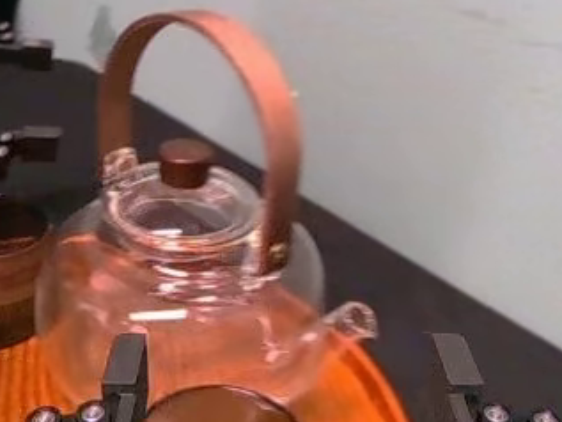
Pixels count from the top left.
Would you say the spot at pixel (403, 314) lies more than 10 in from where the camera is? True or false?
true
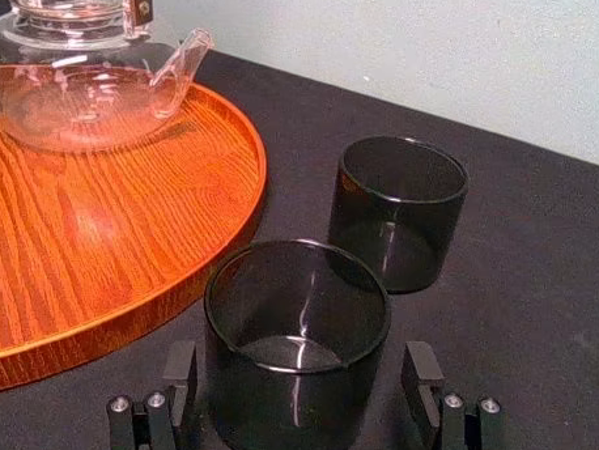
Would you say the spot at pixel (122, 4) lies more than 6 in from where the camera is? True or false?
true
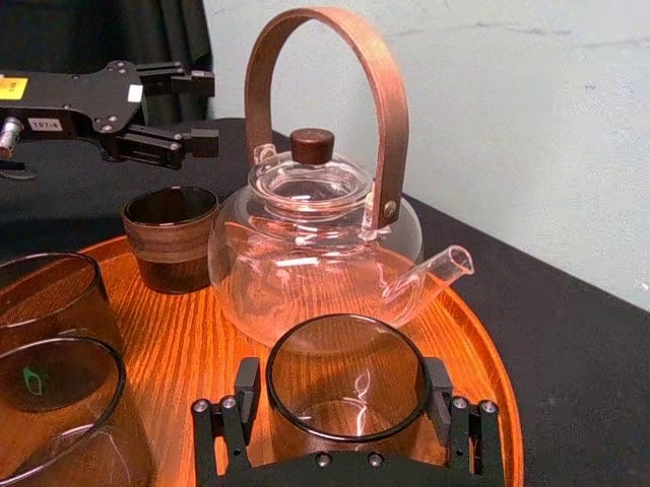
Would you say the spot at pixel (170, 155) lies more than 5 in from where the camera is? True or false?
true
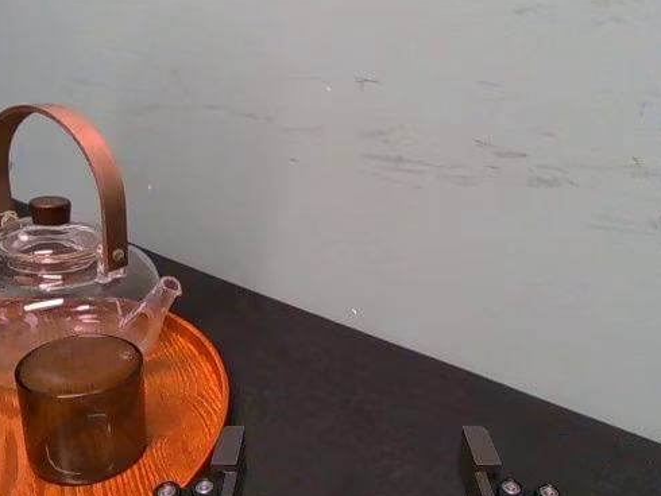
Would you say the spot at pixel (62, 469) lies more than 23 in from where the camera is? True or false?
false
